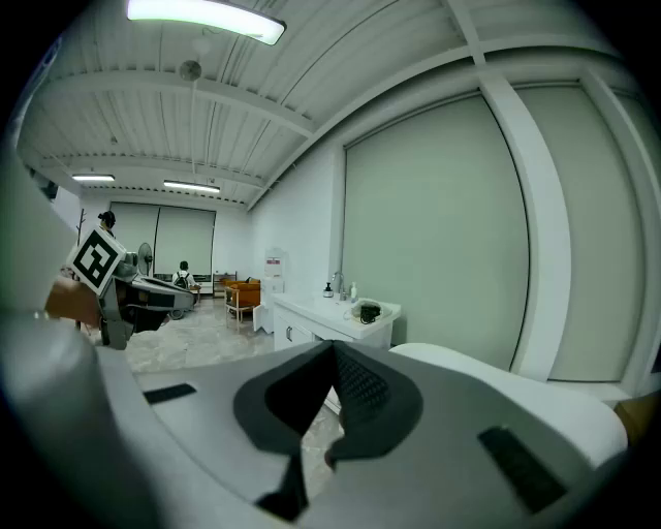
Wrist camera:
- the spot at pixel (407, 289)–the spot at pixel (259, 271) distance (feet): 11.0
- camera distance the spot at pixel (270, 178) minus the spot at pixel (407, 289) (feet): 5.9
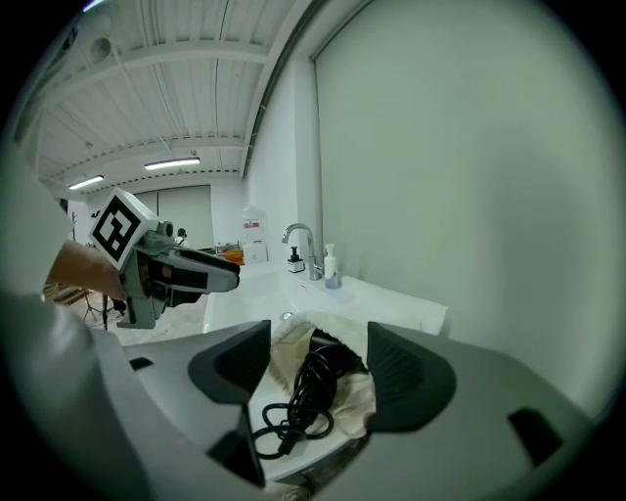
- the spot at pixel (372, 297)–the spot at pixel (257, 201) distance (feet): 7.6
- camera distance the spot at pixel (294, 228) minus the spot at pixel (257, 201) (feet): -5.4
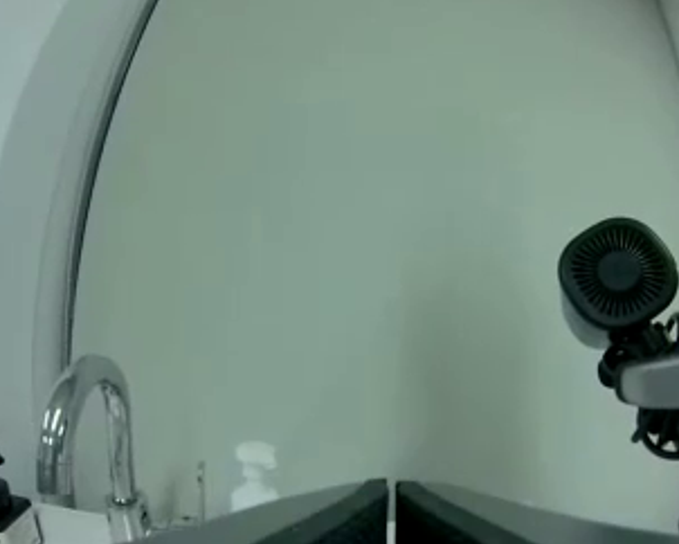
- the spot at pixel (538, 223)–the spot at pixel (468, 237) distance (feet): 0.5
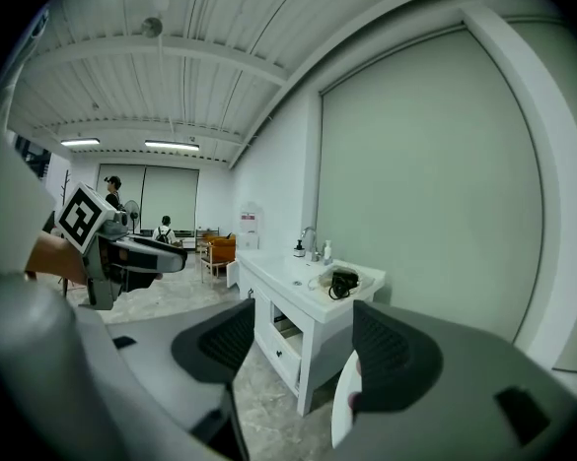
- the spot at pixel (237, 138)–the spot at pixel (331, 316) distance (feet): 12.5
